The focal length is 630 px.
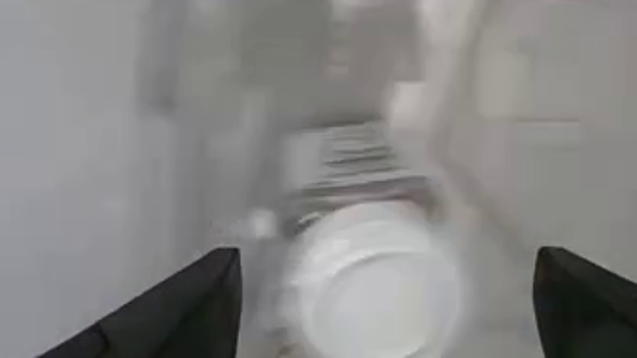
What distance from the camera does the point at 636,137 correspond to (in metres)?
0.257

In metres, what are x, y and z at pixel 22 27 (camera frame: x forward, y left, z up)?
(0.230, 0.108, 0.055)

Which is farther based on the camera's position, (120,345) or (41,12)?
(41,12)

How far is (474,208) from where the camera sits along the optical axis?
0.862ft

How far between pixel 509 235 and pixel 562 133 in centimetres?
4.9

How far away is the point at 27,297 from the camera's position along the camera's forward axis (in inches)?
10.43

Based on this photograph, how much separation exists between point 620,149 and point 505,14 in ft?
0.256

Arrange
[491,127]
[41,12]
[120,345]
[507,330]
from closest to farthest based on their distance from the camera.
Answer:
1. [120,345]
2. [41,12]
3. [491,127]
4. [507,330]

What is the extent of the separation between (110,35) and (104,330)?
0.182 metres

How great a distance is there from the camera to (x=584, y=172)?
0.261 m

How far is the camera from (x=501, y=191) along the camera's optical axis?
0.261 metres

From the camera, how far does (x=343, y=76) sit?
0.792ft

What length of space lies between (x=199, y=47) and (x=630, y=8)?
16.8 centimetres

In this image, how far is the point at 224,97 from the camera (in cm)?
24.2

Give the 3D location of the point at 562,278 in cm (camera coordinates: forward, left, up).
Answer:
(9.1, -3.6, -1.5)

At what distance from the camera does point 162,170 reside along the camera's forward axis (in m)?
0.250

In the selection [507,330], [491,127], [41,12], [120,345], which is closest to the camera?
[120,345]

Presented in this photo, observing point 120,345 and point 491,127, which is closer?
point 120,345

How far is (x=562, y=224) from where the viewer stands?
0.268 meters

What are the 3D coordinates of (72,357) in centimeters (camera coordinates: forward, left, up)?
(6.7, 2.6, -1.9)

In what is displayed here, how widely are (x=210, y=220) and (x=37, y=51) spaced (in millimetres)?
91

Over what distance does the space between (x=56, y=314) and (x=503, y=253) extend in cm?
19.4

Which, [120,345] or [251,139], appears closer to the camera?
[120,345]
